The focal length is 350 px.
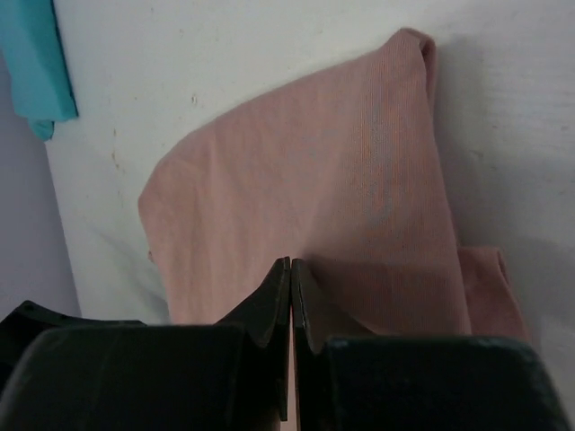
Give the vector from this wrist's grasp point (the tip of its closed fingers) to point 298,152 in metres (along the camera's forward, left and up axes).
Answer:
(0.029, -0.003, 0.053)

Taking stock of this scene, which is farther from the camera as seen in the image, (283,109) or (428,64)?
(283,109)

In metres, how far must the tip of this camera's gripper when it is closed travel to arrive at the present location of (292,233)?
0.038

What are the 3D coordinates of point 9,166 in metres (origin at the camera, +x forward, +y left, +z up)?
(0.585, 0.478, 0.092)

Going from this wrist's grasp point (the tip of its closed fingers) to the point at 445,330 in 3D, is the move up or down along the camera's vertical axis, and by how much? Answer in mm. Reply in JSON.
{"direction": "down", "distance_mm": 20}

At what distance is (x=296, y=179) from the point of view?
0.180 m

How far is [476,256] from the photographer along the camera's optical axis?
0.129 meters

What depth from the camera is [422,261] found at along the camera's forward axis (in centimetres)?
12.4

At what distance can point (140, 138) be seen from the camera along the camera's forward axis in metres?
0.335

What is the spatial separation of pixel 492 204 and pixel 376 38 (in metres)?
0.086

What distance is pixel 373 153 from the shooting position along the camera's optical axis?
0.131 metres

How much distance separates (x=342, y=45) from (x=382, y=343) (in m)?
0.163

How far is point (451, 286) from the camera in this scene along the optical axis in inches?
4.73

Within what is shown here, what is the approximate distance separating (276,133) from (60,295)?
718mm

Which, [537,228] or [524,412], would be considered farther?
[537,228]

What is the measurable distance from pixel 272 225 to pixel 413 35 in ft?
0.368

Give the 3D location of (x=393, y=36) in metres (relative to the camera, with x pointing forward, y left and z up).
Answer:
(0.126, -0.036, 0.067)

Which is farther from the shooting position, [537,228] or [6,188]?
[6,188]

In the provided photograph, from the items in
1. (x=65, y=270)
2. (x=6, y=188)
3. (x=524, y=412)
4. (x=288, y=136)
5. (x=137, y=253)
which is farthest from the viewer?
(x=65, y=270)

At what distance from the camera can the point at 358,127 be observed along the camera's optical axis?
135 mm

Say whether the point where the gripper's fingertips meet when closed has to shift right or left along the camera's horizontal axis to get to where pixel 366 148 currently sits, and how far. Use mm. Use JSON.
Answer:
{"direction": "right", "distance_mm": 28}

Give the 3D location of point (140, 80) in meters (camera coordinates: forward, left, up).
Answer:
(0.307, 0.135, 0.124)

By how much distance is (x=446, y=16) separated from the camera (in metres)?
0.132

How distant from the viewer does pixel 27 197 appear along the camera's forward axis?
0.614 m

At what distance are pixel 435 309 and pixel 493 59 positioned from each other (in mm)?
91

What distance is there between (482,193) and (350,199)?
0.174 feet

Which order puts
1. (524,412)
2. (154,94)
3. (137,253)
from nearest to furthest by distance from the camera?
1. (524,412)
2. (154,94)
3. (137,253)
